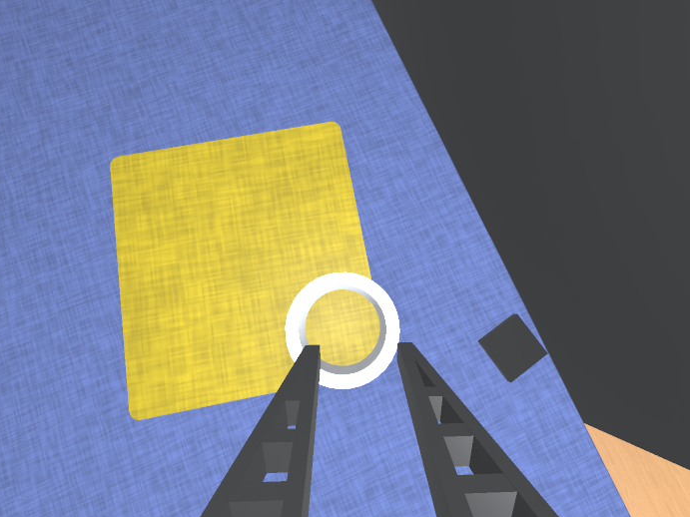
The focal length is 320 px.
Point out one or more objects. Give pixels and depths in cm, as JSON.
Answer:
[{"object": "tile", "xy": [512, 347], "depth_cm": 31.7}]

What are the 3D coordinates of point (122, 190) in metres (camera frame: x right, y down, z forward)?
(-0.238, -0.073, 0.348)

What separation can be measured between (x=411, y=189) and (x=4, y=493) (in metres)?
0.488

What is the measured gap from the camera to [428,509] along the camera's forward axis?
0.298m

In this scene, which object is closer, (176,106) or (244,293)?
(244,293)

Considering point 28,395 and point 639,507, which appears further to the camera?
point 639,507

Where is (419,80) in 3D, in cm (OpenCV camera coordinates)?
(23.6, -56.0, 101.6)

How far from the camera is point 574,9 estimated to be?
0.493 meters

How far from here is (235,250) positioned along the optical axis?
0.338 metres

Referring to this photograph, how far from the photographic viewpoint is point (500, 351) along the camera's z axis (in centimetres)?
31.6

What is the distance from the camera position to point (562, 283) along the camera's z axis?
2.465ft

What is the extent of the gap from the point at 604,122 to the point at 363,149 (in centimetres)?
43.5

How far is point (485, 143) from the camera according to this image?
2.701 feet

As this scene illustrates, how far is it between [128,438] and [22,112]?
0.372 m

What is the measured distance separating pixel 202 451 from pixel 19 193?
1.092ft

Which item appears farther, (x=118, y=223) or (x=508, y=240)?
(x=508, y=240)

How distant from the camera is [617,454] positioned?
3.056 ft

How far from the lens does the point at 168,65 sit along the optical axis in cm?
37.7
